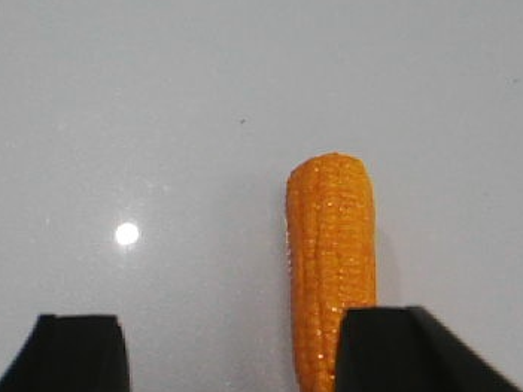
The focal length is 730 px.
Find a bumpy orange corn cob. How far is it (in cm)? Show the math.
Location: (330, 204)
Edge pixels: (293, 296), (376, 294)
Size in pixels = √((376 - 293)² + (296 - 294)²) = 83 px
True size ≈ 3.7 cm
Depth = focal length · true size / size in pixels = 730 · 3.7 / 83 = 32.5 cm
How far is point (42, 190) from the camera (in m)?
0.425
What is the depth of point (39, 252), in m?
0.402
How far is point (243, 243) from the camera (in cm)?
39.2
